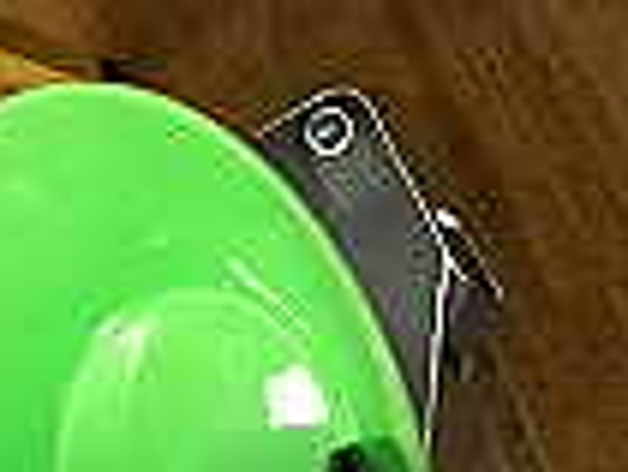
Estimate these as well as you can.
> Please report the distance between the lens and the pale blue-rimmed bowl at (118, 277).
not visible
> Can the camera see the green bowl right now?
yes
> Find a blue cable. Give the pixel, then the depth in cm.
not visible
